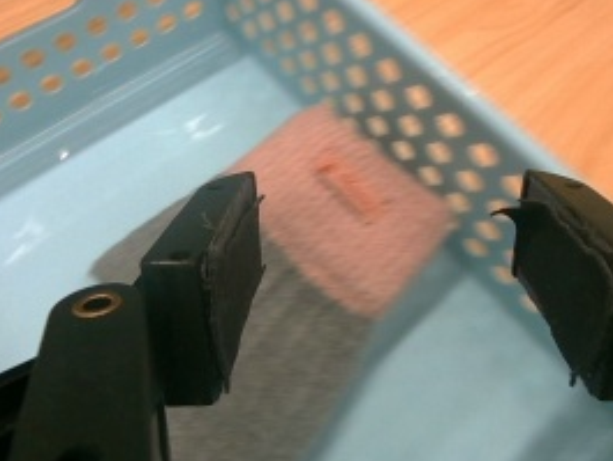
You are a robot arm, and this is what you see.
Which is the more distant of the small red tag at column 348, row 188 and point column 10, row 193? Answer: point column 10, row 193
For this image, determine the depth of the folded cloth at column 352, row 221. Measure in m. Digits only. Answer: 0.190
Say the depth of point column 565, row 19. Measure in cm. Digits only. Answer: 27.7
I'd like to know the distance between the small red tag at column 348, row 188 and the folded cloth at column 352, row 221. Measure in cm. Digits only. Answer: 1.3
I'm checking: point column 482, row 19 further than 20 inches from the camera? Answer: Nope
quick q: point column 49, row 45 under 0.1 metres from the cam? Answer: Nope
